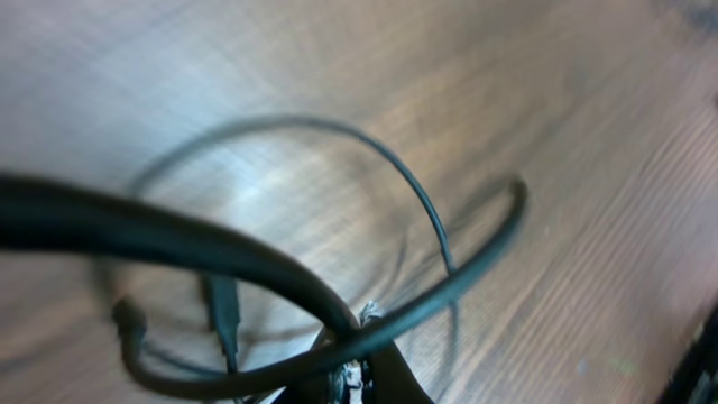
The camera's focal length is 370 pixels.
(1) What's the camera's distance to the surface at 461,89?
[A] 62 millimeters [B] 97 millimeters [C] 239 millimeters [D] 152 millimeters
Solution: C
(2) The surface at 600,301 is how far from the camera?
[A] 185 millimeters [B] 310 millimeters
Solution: B
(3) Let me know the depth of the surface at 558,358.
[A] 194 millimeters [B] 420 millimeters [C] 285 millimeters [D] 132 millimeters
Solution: C
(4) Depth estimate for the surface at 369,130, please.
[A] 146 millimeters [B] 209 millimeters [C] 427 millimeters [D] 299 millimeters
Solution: B
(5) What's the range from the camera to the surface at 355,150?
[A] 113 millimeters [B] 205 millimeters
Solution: B
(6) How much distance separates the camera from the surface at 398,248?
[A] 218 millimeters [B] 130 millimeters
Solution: A
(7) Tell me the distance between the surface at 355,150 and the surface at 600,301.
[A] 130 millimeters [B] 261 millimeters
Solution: B
